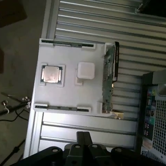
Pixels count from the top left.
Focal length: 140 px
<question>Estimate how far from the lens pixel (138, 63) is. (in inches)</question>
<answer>Approx. 15.5 in.</answer>
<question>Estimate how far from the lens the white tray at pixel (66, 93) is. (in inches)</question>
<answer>Approx. 14.1 in.</answer>
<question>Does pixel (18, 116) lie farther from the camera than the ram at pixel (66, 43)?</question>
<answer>Yes.</answer>
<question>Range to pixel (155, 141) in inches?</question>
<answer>Approx. 12.5 in.</answer>
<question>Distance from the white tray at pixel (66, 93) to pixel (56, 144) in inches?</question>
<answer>Approx. 5.5 in.</answer>
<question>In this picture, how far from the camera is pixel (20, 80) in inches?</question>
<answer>Approx. 45.6 in.</answer>
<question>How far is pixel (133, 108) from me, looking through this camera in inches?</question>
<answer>Approx. 15.2 in.</answer>
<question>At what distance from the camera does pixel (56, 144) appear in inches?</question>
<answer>Approx. 14.0 in.</answer>
